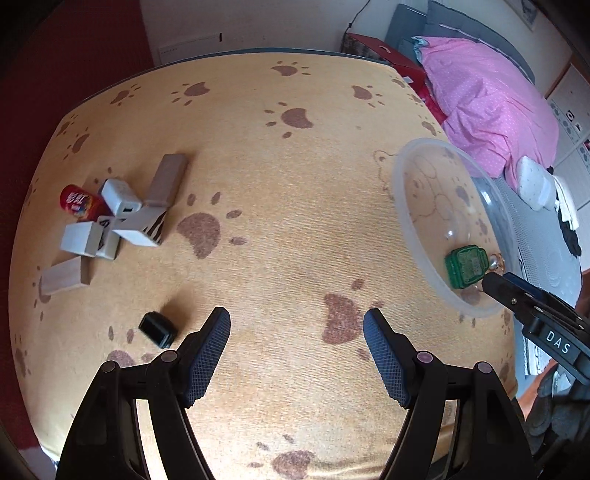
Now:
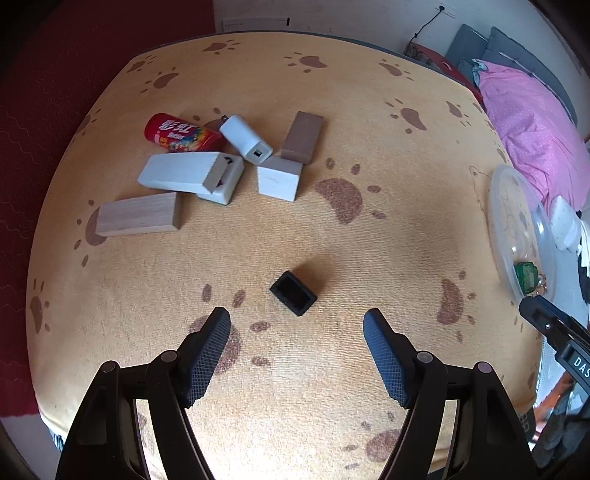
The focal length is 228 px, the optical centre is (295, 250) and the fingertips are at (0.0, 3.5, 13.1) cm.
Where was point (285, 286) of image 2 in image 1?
[145, 326]
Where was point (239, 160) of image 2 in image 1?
[114, 220]
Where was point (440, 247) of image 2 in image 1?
[320, 259]
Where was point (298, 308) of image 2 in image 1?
[158, 343]
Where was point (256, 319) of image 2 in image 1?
[144, 352]
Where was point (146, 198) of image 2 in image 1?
[66, 262]
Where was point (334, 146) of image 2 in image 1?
[197, 180]
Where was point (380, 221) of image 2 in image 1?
[239, 247]
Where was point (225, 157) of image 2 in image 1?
[101, 222]
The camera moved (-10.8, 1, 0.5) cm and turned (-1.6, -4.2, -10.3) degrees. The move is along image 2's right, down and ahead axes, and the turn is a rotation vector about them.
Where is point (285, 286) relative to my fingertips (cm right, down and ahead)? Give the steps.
Same point in image 1: (145, 326)
Lens distortion: too large to triangulate
Estimated depth: about 15.0 cm
Right of the camera = (x - centre x) * depth / focal length = (285 - 295) * 15.0 / 228 = -0.7 cm
Down from the camera = (y - centre y) * depth / focal length = (286 - 250) * 15.0 / 228 = 2.4 cm
Offset = (right, down, depth) - fingertips = (-0.7, 2.4, 15.0) - (0.0, 3.5, 13.1) = (-0.7, -1.1, 1.9) cm
If I closed now, would that point be between the fingertips? no
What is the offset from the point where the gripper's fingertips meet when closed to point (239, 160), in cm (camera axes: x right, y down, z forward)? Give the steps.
Same point in image 1: (114, 220)
Lens distortion: too large to triangulate
Estimated depth: about 17.1 cm
Right of the camera: about -4.5 cm
Down from the camera: about -7.3 cm
Offset = (right, down, depth) - fingertips = (-4.5, -7.3, 17.1) - (0.0, 3.5, 13.1) = (-4.5, -10.8, 4.0) cm
If I closed now, would that point be between the fingertips? no
